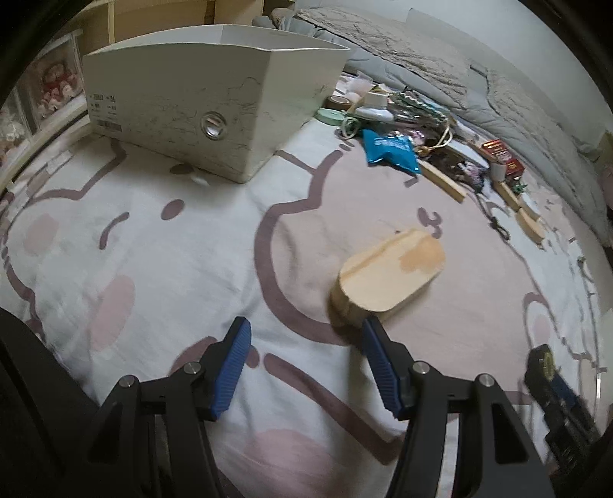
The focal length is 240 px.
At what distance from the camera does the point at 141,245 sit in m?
0.128

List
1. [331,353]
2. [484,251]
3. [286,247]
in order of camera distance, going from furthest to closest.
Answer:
[484,251], [286,247], [331,353]

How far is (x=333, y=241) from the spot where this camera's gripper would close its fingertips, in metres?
0.060

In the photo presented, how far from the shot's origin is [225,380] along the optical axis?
0.251 ft

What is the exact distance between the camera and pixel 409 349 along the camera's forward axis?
4.86 inches

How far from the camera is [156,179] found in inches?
6.50

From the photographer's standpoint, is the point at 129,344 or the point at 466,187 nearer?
the point at 129,344

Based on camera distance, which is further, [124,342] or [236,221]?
[236,221]

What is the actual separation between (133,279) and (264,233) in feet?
0.299

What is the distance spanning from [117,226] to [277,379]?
0.496 ft

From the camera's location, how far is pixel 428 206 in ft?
0.678

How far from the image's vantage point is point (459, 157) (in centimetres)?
27.1

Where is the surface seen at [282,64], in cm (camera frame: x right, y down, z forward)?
(-1.4, -13.3, 11.6)

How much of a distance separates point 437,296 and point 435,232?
68 mm

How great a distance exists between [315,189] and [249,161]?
0.058 m

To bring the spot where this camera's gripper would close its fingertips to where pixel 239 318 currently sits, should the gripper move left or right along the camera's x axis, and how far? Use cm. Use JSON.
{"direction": "left", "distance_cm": 3.1}

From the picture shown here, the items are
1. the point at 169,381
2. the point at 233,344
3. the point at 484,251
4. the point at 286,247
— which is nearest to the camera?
the point at 169,381

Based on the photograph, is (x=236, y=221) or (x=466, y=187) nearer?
(x=236, y=221)

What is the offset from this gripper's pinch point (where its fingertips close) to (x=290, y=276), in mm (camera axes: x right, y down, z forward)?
(-8, -26, 8)

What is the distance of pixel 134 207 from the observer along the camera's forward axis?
0.472 feet

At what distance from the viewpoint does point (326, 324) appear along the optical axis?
126 millimetres

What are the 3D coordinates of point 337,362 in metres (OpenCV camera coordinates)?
(0.017, 0.052, 0.115)

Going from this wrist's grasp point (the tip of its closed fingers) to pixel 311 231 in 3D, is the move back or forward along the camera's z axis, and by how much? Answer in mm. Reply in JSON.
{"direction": "forward", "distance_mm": 30}

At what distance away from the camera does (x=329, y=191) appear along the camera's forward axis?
19.0cm

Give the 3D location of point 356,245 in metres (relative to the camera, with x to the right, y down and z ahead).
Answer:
(0.036, -0.012, 0.161)
